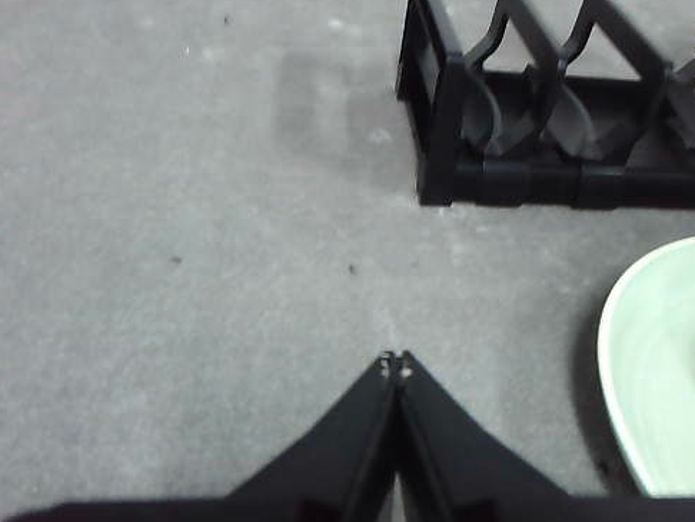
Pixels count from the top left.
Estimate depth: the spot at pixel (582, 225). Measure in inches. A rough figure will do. The depth is 13 in.
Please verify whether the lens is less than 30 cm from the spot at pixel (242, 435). yes
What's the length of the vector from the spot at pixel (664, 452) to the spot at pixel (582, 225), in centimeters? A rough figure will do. 13 cm
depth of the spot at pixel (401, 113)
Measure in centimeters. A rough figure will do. Close to 38 cm.
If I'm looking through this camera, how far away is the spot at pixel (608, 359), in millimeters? Roughly 220 mm.
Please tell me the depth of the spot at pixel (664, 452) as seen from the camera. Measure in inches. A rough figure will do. Close to 9 in.
